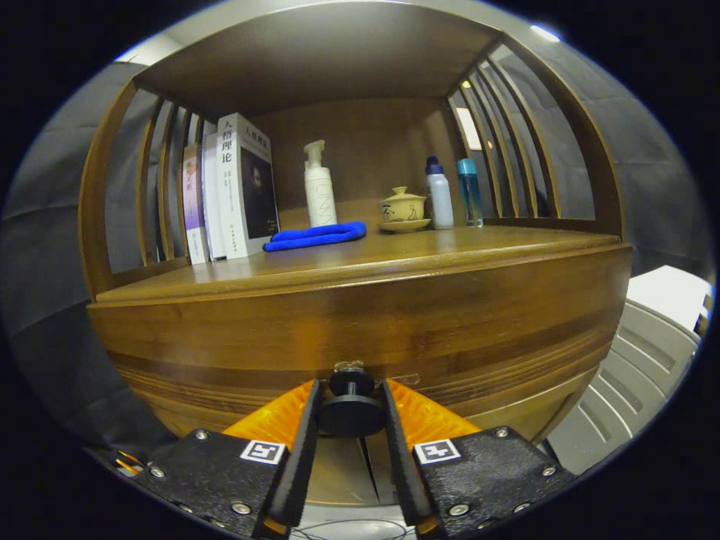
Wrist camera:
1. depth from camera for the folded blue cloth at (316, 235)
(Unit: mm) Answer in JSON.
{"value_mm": 346}
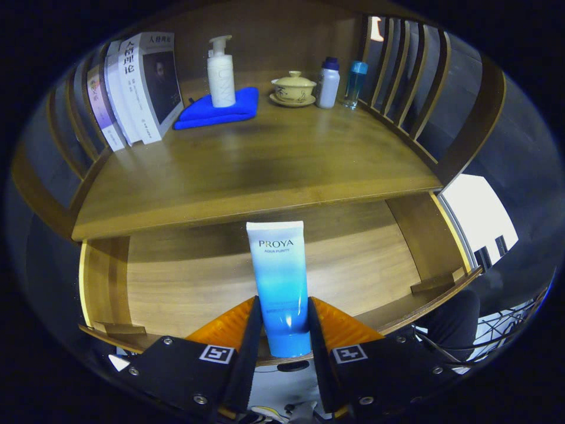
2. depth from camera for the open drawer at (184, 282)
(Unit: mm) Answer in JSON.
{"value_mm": 234}
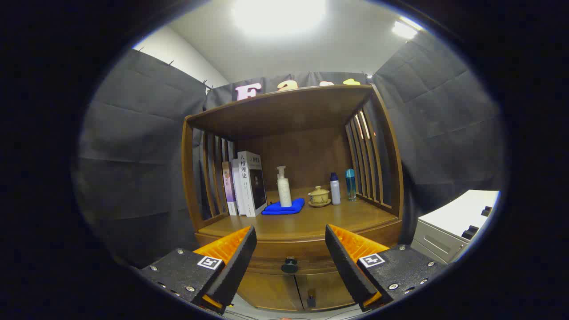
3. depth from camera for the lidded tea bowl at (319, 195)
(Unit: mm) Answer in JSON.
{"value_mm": 514}
